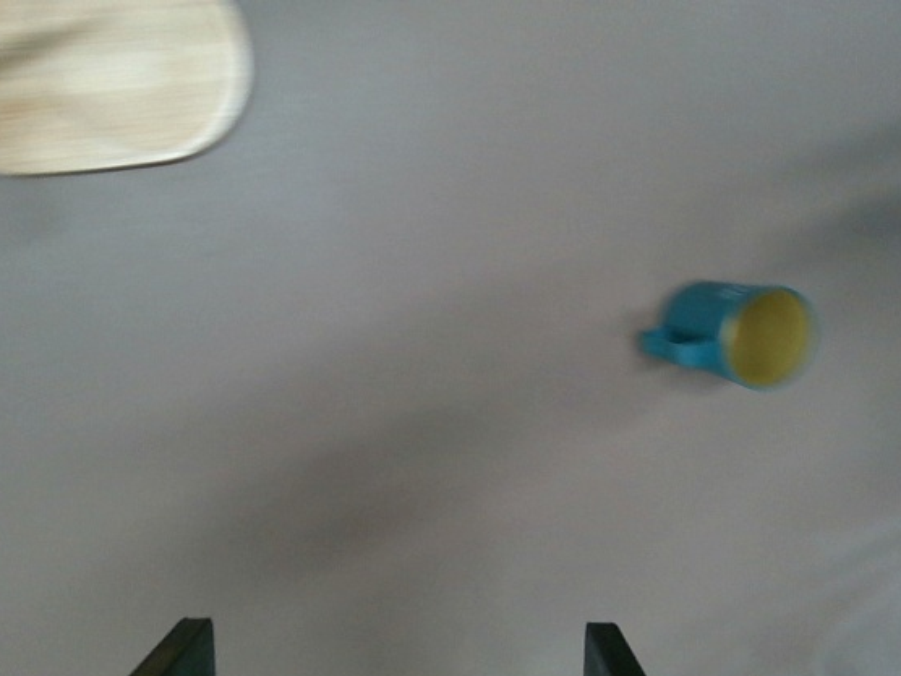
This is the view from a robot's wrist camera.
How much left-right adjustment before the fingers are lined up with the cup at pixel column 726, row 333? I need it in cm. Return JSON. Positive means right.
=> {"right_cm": 21.9}
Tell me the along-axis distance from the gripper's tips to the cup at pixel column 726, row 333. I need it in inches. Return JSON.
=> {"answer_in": 11.9}
